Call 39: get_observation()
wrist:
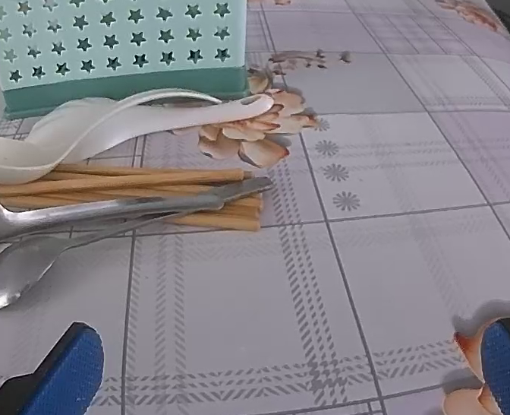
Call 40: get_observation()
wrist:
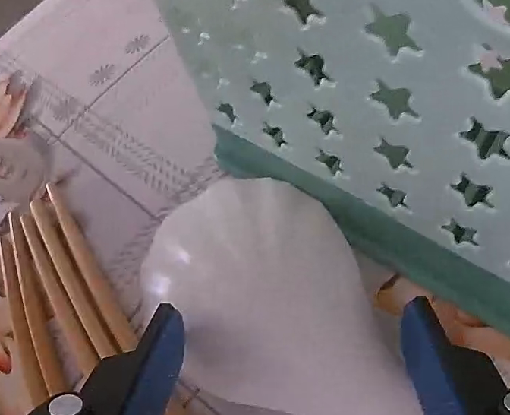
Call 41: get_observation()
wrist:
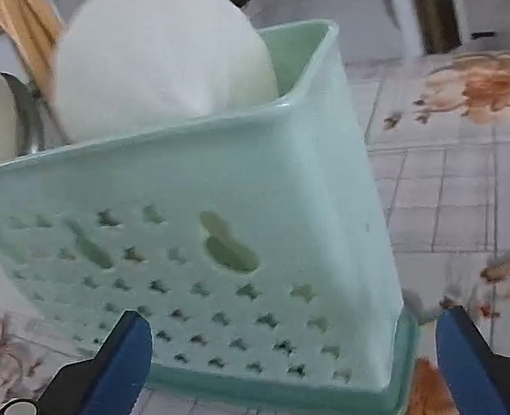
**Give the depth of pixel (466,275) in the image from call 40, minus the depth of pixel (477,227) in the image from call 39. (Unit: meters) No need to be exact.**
-0.12 metres.

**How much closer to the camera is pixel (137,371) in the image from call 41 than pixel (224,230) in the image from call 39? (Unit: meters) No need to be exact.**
0.14 metres.

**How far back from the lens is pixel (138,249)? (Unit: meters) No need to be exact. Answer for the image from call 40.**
0.18 metres.

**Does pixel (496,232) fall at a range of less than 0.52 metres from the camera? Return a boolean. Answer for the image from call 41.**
True

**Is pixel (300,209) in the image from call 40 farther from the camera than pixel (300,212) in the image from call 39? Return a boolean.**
False

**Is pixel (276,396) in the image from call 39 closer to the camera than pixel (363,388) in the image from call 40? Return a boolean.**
False

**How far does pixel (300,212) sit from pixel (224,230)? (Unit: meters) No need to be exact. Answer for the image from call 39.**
0.04 metres.

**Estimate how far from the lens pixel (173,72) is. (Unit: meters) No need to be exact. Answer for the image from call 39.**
0.30 metres.

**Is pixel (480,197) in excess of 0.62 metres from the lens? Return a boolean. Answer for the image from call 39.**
False

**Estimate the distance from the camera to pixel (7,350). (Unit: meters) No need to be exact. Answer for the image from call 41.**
0.29 metres.

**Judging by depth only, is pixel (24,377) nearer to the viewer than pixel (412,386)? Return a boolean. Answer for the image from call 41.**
False

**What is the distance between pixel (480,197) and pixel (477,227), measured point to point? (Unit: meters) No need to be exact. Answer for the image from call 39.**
0.03 metres.

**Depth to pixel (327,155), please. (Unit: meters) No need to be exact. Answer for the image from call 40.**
0.12 metres.

